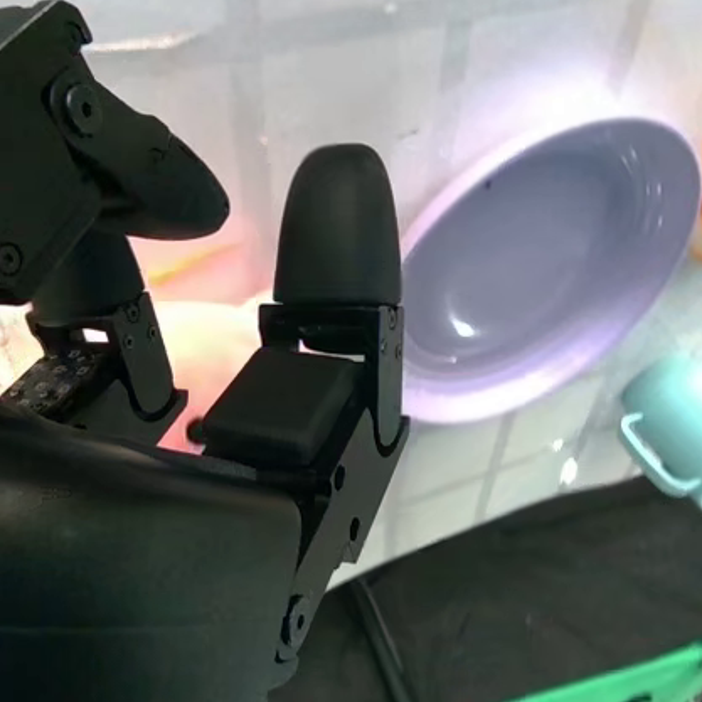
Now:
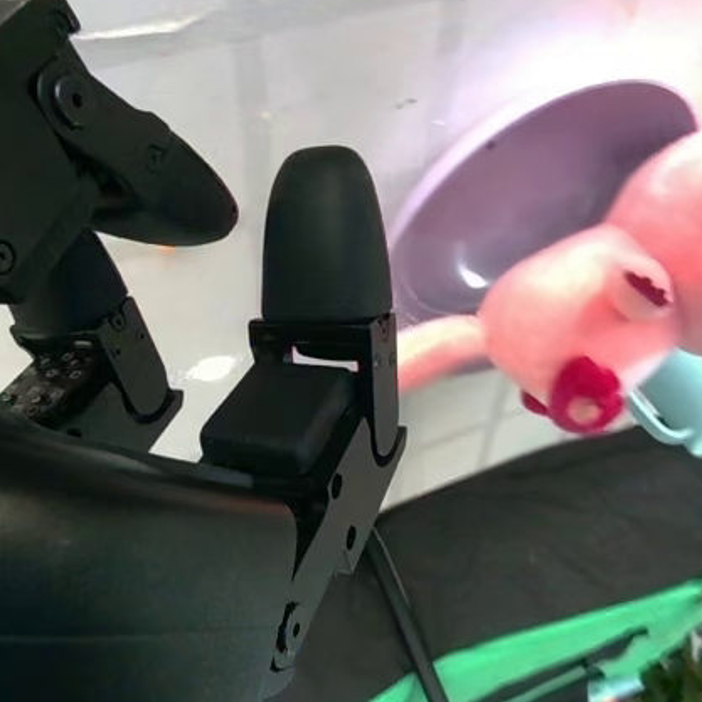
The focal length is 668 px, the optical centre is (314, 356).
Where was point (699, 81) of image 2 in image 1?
[699, 124]
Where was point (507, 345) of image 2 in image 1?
moved
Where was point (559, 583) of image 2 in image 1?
[558, 645]
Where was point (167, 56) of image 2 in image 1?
[162, 74]
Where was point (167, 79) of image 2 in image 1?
[162, 98]
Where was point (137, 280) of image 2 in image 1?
hidden
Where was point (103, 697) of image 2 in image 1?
on the gripper
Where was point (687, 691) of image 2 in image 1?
out of view
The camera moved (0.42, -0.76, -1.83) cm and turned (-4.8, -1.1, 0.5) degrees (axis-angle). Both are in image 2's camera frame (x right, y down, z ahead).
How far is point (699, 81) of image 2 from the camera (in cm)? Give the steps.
In image 1: (699, 124)
Lens distortion: small
Corrected for the turn = (699, 124) rotated by (4.8, 1.1, -0.5) degrees = (727, 52)
Disparity in y = 52 − 81 = -29 px
Pixels from centre = 52 − 356 = -304 px
Depth = (focal length × move down − pixels from centre × move ahead) / disparity = (668 × (-0.76) − (-304) × (-1.83)) / (-29) = (-507.68 − 556.32) / (-29) = -1064 / (-29) = 36.7 cm
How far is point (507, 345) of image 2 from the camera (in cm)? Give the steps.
In image 1: it moved, so can't triangulate
Depth ≈ 32.0 cm
